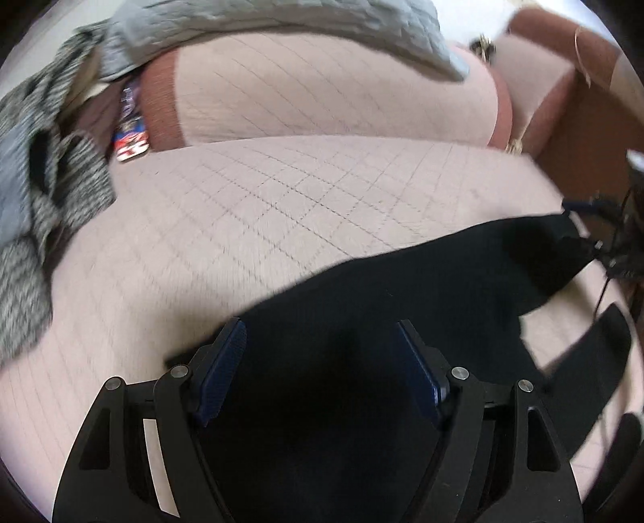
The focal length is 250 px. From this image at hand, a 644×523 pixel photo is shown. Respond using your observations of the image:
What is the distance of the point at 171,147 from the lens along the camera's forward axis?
339 millimetres

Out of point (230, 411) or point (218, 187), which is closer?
point (230, 411)

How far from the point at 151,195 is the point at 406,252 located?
30.0cm

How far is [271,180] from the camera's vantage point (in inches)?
10.68

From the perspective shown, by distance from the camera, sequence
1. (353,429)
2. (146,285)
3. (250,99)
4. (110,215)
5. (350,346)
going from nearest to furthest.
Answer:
(353,429)
(350,346)
(146,285)
(110,215)
(250,99)

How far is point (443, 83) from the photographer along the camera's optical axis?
1.052 feet

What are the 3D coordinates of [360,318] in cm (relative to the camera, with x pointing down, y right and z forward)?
(3.8, 2.9, 16.9)

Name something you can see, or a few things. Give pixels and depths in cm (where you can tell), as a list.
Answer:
- separate dark strip (596, 362)
- cloth (403, 290): 18.4 cm

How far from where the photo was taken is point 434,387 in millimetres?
70

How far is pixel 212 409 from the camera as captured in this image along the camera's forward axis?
0.070 m

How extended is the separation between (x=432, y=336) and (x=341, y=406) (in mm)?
83

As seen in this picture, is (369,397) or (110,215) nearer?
(369,397)

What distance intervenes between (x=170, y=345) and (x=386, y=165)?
31.7 cm

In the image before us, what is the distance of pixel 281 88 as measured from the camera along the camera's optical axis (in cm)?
31.3

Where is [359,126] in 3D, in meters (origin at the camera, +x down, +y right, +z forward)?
(-0.235, 0.070, 0.377)

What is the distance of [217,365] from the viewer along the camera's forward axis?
3.25 inches

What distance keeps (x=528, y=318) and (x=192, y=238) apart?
1.124 ft

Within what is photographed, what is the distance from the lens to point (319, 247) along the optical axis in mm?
218
